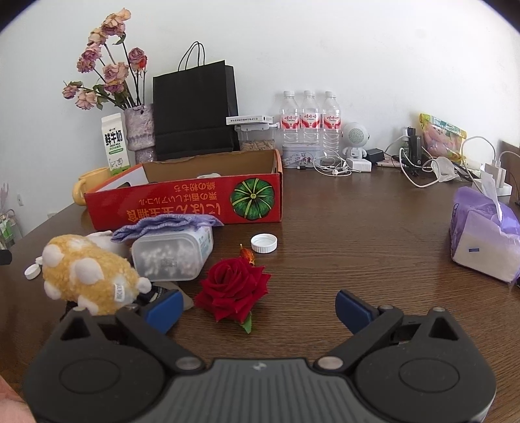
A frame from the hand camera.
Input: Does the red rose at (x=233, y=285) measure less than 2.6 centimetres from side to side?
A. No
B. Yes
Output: A
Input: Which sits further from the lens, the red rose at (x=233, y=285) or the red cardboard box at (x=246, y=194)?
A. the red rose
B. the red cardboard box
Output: B
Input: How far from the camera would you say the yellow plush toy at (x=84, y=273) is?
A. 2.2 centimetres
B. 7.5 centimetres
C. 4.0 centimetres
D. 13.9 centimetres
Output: D
